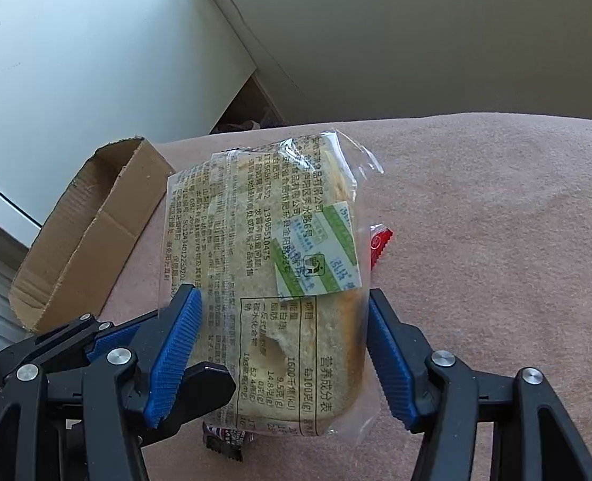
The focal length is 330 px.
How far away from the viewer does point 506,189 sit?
18.2 cm

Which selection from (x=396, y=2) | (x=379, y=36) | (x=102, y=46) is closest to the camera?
(x=102, y=46)

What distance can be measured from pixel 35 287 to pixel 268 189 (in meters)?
0.44

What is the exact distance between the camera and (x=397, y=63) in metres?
0.58

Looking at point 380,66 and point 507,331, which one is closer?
point 507,331

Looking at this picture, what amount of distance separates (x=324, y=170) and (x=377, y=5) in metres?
0.58

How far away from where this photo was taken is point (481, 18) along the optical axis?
1.368 feet

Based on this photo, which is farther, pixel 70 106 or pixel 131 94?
pixel 131 94

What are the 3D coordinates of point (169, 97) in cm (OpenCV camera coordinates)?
(-25.0, -28.1, 56.9)

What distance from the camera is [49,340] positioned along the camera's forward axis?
130 millimetres

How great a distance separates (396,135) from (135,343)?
243 mm

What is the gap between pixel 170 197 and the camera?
137 mm

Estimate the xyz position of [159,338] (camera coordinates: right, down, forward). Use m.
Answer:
(-0.037, 0.028, 0.082)

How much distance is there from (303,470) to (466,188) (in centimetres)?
20.0

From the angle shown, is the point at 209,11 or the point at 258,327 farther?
the point at 209,11

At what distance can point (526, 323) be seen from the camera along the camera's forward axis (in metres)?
0.14

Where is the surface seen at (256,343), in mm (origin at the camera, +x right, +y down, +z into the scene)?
(-12, 33, 101)

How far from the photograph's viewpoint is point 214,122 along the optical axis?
67.9 cm

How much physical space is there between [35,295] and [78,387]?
1.395 ft

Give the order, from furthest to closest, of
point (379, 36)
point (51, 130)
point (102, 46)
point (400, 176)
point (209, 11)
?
point (209, 11)
point (379, 36)
point (102, 46)
point (51, 130)
point (400, 176)

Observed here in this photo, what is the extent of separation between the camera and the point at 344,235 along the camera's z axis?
97 mm

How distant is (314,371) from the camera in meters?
0.09

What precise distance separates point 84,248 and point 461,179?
0.33 m
